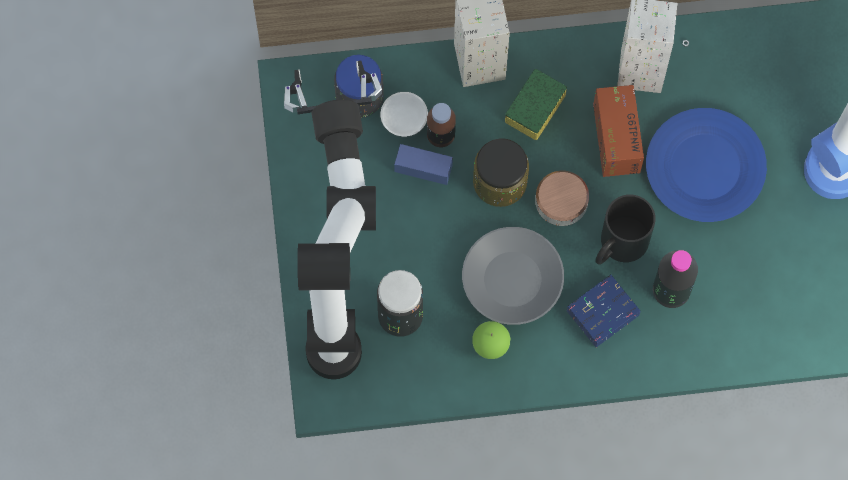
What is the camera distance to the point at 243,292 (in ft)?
16.44

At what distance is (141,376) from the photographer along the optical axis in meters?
4.96

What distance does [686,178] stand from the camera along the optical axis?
4.20 metres

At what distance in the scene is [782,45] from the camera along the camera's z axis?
4.27m

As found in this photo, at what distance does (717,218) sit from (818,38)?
0.36 m

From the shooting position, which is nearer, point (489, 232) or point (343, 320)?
point (343, 320)

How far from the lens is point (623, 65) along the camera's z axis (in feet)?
13.61

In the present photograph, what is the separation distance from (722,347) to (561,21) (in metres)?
1.24

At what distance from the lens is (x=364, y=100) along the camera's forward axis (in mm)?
3930

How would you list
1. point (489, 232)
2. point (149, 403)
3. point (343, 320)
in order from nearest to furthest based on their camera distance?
1. point (343, 320)
2. point (489, 232)
3. point (149, 403)

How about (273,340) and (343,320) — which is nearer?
(343,320)

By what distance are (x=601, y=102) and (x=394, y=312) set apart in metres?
0.49

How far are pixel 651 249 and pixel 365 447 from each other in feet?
3.18

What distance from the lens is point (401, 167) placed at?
13.685ft

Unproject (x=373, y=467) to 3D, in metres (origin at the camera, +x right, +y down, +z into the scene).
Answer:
(-0.095, 0.429, 4.908)

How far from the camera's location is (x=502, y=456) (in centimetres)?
491.4

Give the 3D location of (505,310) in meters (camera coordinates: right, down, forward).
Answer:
(0.129, 0.112, 4.125)
